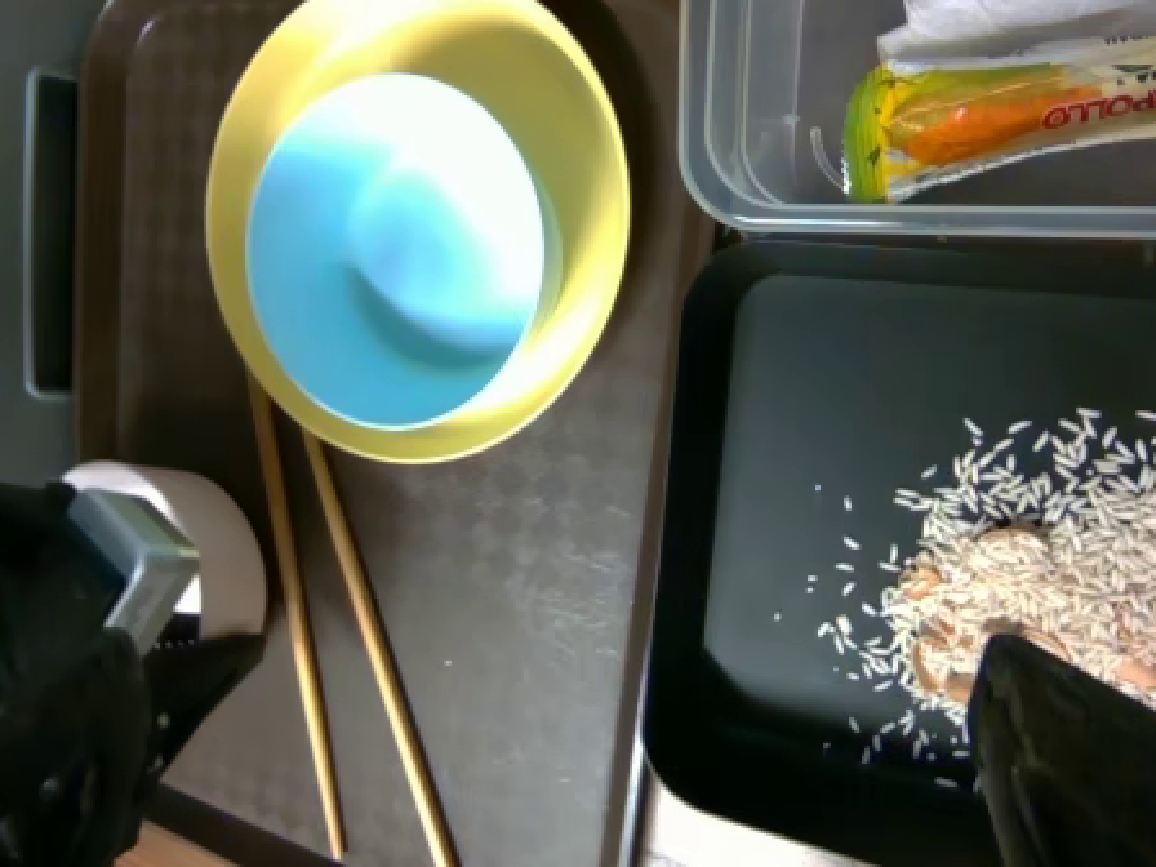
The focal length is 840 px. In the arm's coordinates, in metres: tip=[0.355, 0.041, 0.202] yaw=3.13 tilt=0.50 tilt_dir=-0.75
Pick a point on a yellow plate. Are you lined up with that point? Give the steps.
Yellow plate: at (419, 16)
Where the gripper would land: (781, 445)
Error right in the image ≈ -0.136 m
Error up in the image ≈ 0.156 m
Image right, in the arm's axes = (cos(yaw), sin(yaw)) = (cos(3.13), sin(3.13)) = (-1.000, 0.012)
Image up, in the arm's axes = (-sin(yaw), cos(yaw)) = (-0.012, -1.000)
Move = error right * image right + error up * image up = -0.136 * (-1.000, 0.012) + 0.156 * (-0.012, -1.000) = (0.134, -0.158) m
Goal = tip + move = (0.355, 0.041) + (0.134, -0.158) = (0.489, -0.117) m
Length of the move = sqrt(0.134^2 + (-0.158)^2) = 0.207 m
Lined up (within 0.02 m)? 0.207 >= 0.02, so no
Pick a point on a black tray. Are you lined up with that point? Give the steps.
Black tray: at (855, 347)
Where the gripper would land: (781, 445)
Error right in the image ≈ 0.023 m
Error up in the image ≈ 0.034 m
Image right, in the arm's axes = (cos(yaw), sin(yaw)) = (cos(3.13), sin(3.13)) = (-1.000, 0.012)
Image up, in the arm's axes = (-sin(yaw), cos(yaw)) = (-0.012, -1.000)
Move = error right * image right + error up * image up = 0.023 * (-1.000, 0.012) + 0.034 * (-0.012, -1.000) = (-0.023, -0.034) m
Goal = tip + move = (0.355, 0.041) + (-0.023, -0.034) = (0.332, 0.007) m
Length of the move = sqrt((-0.023)^2 + (-0.034)^2) = 0.041 m
Lined up (within 0.02 m)? 0.041 >= 0.02, so no
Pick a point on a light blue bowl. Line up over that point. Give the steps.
Light blue bowl: at (396, 246)
Where the gripper would land: (781, 445)
Error right in the image ≈ -0.152 m
Error up in the image ≈ 0.071 m
Image right, in the arm's axes = (cos(yaw), sin(yaw)) = (cos(3.13), sin(3.13)) = (-1.000, 0.012)
Image up, in the arm's axes = (-sin(yaw), cos(yaw)) = (-0.012, -1.000)
Move = error right * image right + error up * image up = -0.152 * (-1.000, 0.012) + 0.071 * (-0.012, -1.000) = (0.151, -0.073) m
Goal = tip + move = (0.355, 0.041) + (0.151, -0.073) = (0.506, -0.032) m
Length of the move = sqrt(0.151^2 + (-0.073)^2) = 0.168 m
Lined up before moving (within 0.02 m)? 0.168 >= 0.02, so no
